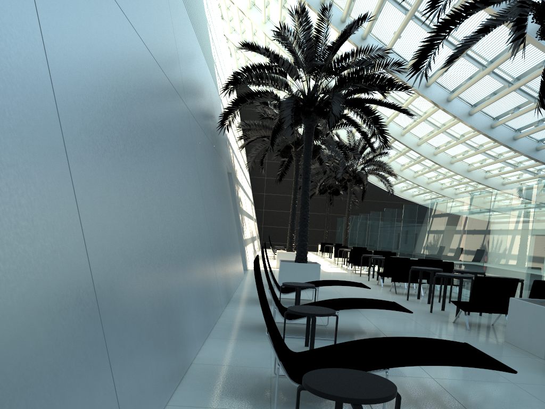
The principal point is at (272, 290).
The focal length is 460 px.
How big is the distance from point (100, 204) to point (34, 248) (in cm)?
92

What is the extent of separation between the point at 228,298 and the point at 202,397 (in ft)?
16.4

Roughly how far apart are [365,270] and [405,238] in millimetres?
2520

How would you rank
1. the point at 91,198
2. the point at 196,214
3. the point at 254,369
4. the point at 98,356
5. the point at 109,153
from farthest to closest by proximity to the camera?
the point at 196,214, the point at 254,369, the point at 109,153, the point at 91,198, the point at 98,356

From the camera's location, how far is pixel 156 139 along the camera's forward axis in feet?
15.2

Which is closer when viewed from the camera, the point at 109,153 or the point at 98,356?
the point at 98,356

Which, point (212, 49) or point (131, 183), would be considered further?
point (212, 49)

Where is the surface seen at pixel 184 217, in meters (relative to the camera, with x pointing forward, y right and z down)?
(5.53, -1.05, -0.88)

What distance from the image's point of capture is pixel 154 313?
11.8 ft

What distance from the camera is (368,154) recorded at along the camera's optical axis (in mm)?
24138

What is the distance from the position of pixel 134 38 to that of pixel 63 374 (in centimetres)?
364

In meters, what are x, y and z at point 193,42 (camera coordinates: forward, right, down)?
(9.81, -1.66, -5.25)

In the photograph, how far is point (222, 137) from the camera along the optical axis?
13.8 m

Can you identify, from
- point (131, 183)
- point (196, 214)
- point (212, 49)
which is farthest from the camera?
point (212, 49)

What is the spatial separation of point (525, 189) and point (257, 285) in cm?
851

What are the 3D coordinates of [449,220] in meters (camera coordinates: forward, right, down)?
(13.63, 5.21, -2.08)

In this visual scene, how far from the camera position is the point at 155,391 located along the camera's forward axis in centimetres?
333

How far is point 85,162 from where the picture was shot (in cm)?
268

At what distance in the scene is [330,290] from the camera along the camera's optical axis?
11636 millimetres

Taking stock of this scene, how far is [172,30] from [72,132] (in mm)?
5305

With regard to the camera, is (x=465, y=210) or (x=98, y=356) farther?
(x=465, y=210)

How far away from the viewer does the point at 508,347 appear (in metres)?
6.37

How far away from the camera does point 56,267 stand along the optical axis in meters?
2.13
